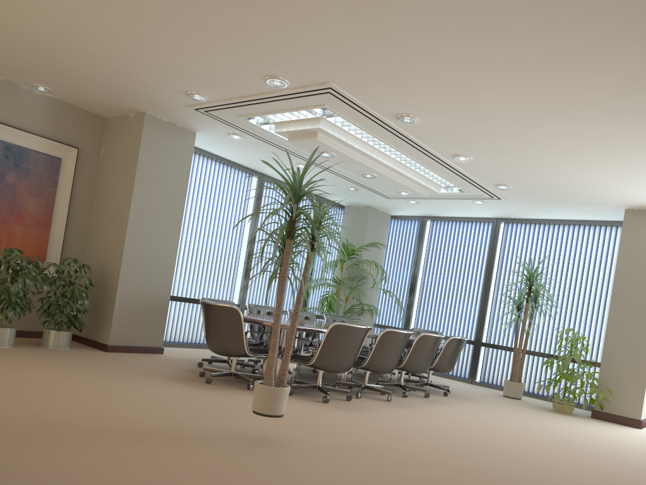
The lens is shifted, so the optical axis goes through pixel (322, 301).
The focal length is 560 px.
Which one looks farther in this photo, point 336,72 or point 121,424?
point 336,72

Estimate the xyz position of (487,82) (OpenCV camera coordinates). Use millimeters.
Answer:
(1364, -1819, 4619)

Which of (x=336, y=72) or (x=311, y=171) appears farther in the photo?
(x=311, y=171)

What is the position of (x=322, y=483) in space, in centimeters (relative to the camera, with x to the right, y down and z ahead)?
(0, 104, 318)

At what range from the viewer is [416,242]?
11.3m

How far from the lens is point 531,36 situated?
12.5 feet

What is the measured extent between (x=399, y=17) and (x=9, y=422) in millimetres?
3658

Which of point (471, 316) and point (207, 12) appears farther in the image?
point (471, 316)

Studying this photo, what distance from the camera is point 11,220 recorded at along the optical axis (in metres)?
6.72

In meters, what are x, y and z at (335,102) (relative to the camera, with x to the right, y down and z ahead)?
(0.13, -2.01, 5.62)

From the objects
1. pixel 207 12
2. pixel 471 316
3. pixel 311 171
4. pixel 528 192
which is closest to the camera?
pixel 207 12

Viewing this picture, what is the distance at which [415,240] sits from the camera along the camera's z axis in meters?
11.3

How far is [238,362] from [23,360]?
2465mm

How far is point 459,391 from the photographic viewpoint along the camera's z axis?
8.70m

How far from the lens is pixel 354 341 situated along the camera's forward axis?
19.3ft

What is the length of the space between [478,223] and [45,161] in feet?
23.8

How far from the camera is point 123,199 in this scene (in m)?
7.07

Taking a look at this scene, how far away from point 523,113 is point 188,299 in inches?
217

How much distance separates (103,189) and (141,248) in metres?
1.05

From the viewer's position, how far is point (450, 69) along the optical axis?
450 cm

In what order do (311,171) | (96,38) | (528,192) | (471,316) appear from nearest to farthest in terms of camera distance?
(96,38) → (528,192) → (311,171) → (471,316)

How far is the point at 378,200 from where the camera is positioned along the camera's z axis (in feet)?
33.5

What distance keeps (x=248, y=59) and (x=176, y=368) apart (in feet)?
11.5
